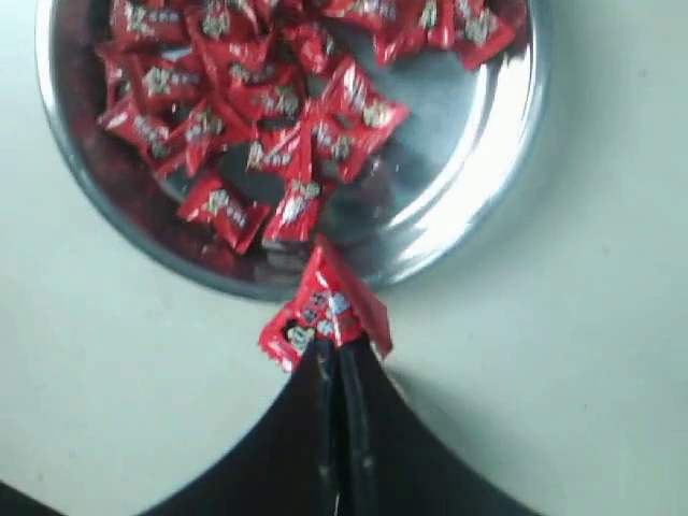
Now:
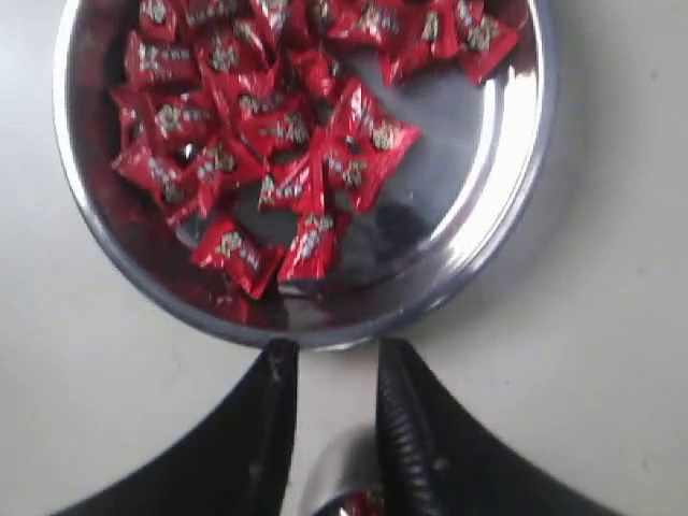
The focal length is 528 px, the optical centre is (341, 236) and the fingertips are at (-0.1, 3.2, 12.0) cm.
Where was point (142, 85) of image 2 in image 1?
[129, 45]
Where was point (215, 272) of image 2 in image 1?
[201, 225]
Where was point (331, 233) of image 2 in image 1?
[317, 200]
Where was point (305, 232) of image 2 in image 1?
[292, 198]
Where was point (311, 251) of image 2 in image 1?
[296, 215]
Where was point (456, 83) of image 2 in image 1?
[450, 69]
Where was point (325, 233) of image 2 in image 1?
[311, 200]
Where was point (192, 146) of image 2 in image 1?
[180, 107]
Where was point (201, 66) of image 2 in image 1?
[191, 30]
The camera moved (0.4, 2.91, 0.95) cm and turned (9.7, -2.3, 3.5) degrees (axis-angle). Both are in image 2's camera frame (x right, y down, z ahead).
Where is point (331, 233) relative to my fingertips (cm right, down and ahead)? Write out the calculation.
Same point in image 1: (317, 200)
Lens distortion: small
With the camera's turn undone = (317, 200) rotated by (-9.7, 2.3, -3.5) degrees = (339, 290)
Disparity in y = 290 - 233 = 57 px
Pixels from centre = 290 - 236 = 54 px
Depth = (focal length * move down - pixels from centre * move ahead) / disparity = (528 * 2.91 - 54 * 0.95) / 57 = (1536.48 - 51.3) / 57 = 1485.18 / 57 = 26.1 cm
Right of the camera = (x - centre x) * depth / focal length = (331 - 341) * 26.1 / 528 = -0.5 cm
Down from the camera = (y - centre y) * depth / focal length = (233 - 236) * 26.1 / 528 = -0.1 cm
From the fingertips = (right, down, depth) - fingertips = (-0.5, -0.1, 26.1) - (-0.1, 3.2, 12.0) = (-0.4, -3.3, 14.1) cm
Between the fingers? no
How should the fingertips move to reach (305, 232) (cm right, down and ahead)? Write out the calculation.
Same point in image 1: (292, 198)
Lens distortion: small
With the camera's turn undone = (292, 198) rotated by (-9.7, 2.3, -3.5) degrees = (314, 290)
Disparity in y = 290 - 232 = 58 px
Pixels from centre = 290 - 236 = 54 px
Depth = (focal length * move down - pixels from centre * move ahead) / disparity = (528 * 2.91 - 54 * 0.95) / 58 = (1536.48 - 51.3) / 58 = 1485.18 / 58 = 25.6 cm
Right of the camera = (x - centre x) * depth / focal length = (305 - 341) * 25.6 / 528 = -1.7 cm
Down from the camera = (y - centre y) * depth / focal length = (232 - 236) * 25.6 / 528 = -0.2 cm
From the fingertips = (right, down, depth) - fingertips = (-1.7, -0.2, 25.6) - (-0.1, 3.2, 12.0) = (-1.6, -3.4, 13.6) cm
Between the fingers? no
